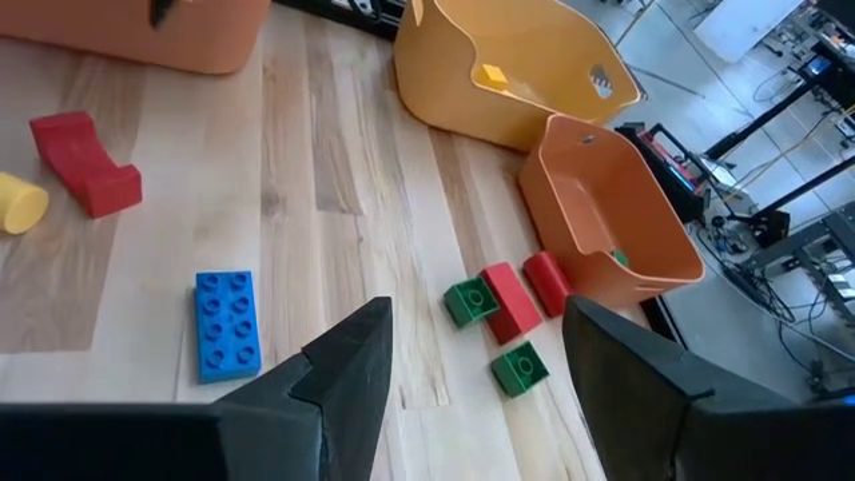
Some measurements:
If I put my fingers on the left side of the blue block at [227, 326], from the camera's view, are they between the blue block at [227, 326] and the green brick at [521, 372]?
Answer: No.
If someone looked at this image through the back of the sheet, on which side of the green brick at [521, 372] would they see the yellow cylinder at [22, 195], left or right?
Answer: Right.
Which sideways direction, left or right, would not bring the gripper nearer to the blue block at [227, 326] as the camera sees it?
Answer: Right.
